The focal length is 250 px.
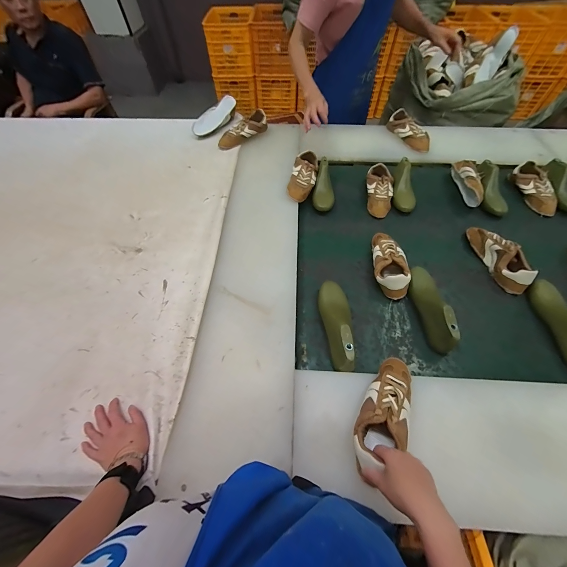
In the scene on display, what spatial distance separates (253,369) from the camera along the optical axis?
561 millimetres

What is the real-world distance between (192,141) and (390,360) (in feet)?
3.558

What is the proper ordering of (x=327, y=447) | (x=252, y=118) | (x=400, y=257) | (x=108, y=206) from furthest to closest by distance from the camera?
1. (x=252, y=118)
2. (x=108, y=206)
3. (x=400, y=257)
4. (x=327, y=447)

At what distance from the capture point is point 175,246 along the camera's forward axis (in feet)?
2.449

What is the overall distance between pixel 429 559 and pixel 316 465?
0.656ft

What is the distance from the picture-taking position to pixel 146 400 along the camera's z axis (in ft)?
1.722

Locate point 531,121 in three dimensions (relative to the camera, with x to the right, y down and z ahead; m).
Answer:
(1.477, -0.967, 1.501)

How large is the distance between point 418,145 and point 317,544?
123.6 centimetres

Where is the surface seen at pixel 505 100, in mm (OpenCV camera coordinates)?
(954, -785, 1080)

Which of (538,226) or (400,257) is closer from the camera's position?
(400,257)

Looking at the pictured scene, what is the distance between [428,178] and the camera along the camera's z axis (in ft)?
3.195

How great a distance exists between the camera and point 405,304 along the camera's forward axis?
0.687 metres

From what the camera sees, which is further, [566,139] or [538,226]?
[566,139]

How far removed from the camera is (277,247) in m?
0.723

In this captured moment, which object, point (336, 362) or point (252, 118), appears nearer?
point (336, 362)

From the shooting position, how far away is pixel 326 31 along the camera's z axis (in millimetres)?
947

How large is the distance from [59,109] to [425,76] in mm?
1883

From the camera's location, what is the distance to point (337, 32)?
951 mm

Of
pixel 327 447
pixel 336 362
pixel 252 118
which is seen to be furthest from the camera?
pixel 252 118

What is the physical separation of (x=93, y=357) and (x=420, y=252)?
3.047ft

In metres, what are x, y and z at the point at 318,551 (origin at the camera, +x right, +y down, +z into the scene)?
(0.026, 0.198, 0.187)

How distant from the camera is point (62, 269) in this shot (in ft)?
2.364

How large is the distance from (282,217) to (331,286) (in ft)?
0.907
